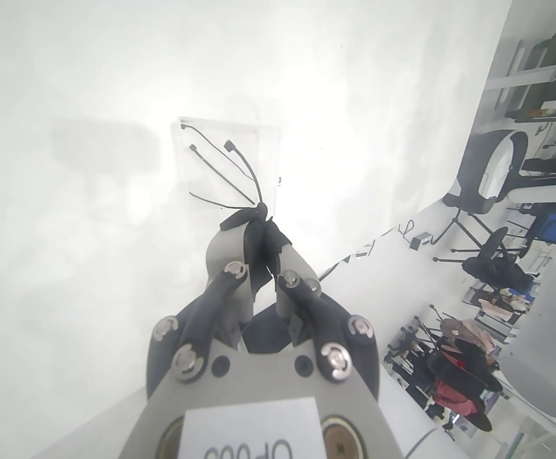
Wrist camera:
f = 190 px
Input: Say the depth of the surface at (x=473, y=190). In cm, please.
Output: Somewhere near 163.1 cm.
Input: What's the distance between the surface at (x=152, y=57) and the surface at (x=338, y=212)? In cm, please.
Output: Around 30.0 cm, point to point.
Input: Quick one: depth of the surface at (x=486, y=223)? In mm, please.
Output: Somewhere near 2574 mm.
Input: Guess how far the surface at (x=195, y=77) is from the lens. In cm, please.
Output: It's 17.5 cm away.
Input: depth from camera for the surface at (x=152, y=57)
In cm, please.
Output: 15.7 cm.
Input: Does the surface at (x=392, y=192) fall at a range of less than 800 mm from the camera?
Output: yes
